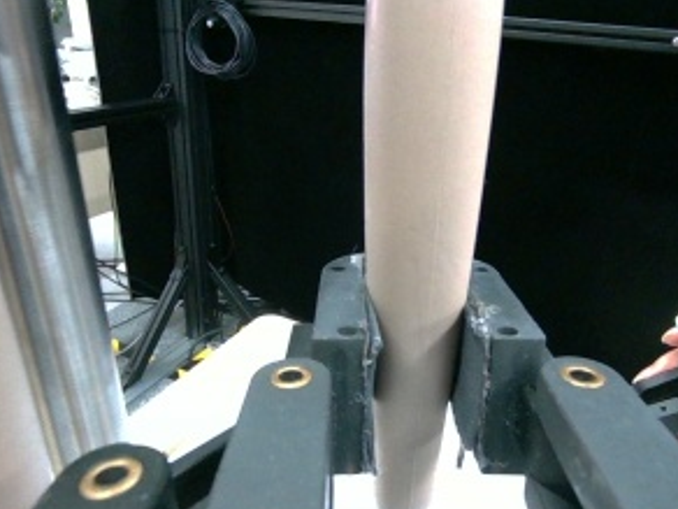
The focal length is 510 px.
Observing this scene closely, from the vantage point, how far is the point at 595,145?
102.3cm

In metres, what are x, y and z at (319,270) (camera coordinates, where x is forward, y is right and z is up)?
(1.460, -0.055, -0.047)

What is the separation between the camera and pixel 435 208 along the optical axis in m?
0.078

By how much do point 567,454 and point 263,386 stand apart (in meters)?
0.040

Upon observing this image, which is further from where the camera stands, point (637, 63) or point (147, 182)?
point (147, 182)

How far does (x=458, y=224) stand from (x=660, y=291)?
1.193 metres

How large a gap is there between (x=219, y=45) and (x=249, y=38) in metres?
0.098

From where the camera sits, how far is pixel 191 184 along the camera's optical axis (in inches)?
56.35

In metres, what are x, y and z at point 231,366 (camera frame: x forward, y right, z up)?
(0.615, -0.130, -0.135)

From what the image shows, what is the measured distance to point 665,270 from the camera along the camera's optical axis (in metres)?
1.039

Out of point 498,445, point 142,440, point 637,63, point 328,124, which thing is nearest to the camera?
point 498,445

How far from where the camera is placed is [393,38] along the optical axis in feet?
0.226

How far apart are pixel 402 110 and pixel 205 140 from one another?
1.435 meters

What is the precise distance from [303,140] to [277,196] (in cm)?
18.5

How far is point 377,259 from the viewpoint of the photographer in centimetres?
8.5

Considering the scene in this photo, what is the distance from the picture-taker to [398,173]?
76mm

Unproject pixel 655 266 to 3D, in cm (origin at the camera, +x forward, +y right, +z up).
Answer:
(104.4, 68.1, -2.5)

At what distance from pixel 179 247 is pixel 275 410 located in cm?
153.4

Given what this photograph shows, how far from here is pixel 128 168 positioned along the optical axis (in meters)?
1.392

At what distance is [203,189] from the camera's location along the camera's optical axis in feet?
4.825

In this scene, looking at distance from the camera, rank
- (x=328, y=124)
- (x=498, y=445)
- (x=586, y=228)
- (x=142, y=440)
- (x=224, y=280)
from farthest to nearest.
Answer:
(x=224, y=280)
(x=328, y=124)
(x=586, y=228)
(x=142, y=440)
(x=498, y=445)

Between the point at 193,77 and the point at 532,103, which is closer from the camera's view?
the point at 532,103

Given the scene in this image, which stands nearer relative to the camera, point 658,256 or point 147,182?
point 658,256
